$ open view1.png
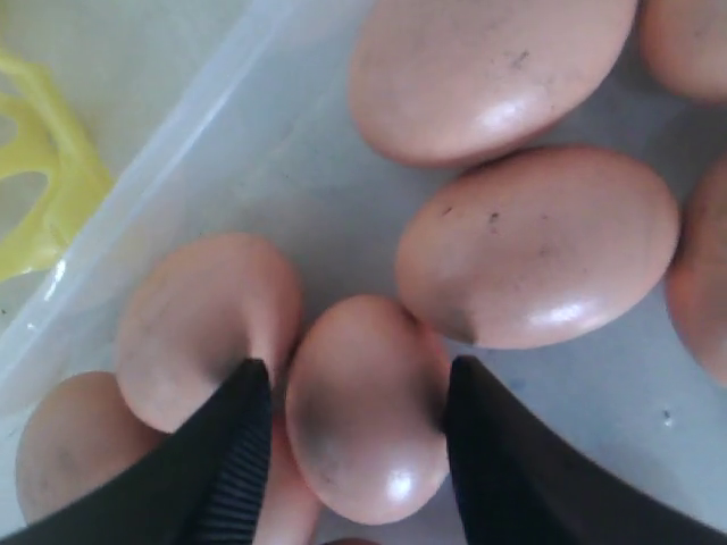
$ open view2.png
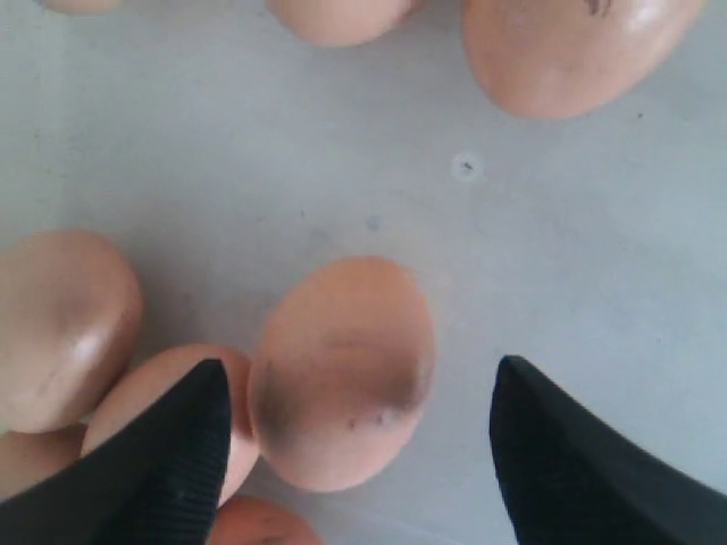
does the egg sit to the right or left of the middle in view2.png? right
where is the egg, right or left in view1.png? right
